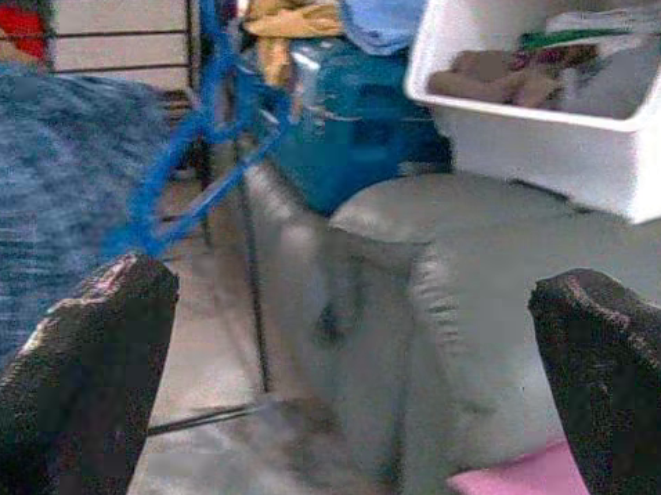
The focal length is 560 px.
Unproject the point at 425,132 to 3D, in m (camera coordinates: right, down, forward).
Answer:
(0.146, -0.179, 0.889)

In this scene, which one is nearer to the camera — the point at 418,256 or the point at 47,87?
the point at 47,87

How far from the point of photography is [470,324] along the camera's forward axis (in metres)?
0.539

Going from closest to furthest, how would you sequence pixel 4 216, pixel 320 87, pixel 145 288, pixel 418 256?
pixel 145 288, pixel 4 216, pixel 418 256, pixel 320 87

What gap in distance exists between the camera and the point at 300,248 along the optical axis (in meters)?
0.930

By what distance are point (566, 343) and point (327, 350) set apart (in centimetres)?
86.5

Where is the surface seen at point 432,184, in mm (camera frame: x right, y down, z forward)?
(137, -85, 773)

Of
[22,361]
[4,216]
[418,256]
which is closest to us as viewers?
[22,361]

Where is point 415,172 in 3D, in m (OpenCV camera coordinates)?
(0.135, -0.120, 0.911)

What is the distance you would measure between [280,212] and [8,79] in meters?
0.631

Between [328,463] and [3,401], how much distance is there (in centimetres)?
105.1

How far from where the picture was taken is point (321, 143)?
0.872 metres

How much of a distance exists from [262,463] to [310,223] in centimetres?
46.2

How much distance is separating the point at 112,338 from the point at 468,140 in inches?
31.11

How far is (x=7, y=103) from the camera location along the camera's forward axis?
0.401 metres

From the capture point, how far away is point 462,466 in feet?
1.768

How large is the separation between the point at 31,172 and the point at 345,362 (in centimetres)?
60.9

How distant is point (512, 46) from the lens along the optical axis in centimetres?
87.1

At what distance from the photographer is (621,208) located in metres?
0.661

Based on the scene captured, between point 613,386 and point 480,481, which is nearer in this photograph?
point 613,386

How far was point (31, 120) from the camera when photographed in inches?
16.28

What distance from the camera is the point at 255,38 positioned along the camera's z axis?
1.046 meters

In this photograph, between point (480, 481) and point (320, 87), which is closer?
point (480, 481)
